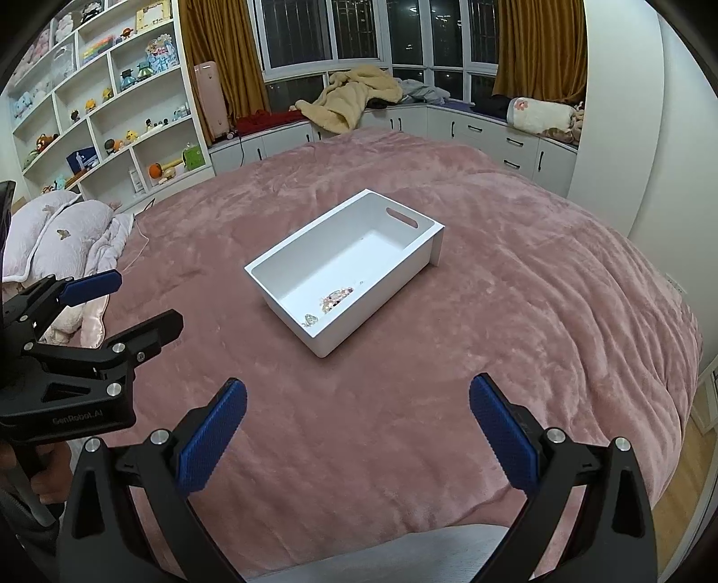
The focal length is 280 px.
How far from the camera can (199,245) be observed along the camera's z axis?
1.970 ft

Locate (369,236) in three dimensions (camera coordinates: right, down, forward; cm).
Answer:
(2.3, -13.2, 58.6)

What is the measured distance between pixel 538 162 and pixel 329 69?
6.141 ft

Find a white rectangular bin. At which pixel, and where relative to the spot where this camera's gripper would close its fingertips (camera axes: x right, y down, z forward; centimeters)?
(389,277), offset (4.4, -6.6, 28.6)

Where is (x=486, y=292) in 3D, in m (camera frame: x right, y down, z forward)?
(0.226, -0.009, 0.453)

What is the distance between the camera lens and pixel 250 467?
29.4cm

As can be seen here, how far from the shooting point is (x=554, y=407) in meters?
0.288

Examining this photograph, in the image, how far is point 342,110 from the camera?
63.19 inches

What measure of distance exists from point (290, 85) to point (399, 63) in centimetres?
117.1

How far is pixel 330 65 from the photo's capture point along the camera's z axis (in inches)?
70.13

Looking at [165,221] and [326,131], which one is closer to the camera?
[165,221]

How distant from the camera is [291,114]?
5.042 ft

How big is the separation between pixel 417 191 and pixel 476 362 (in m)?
0.502

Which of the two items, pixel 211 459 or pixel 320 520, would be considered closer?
pixel 211 459

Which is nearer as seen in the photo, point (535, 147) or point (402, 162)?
point (402, 162)

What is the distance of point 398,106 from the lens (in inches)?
70.67

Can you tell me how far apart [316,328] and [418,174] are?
0.620m

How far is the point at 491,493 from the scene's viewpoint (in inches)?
9.19
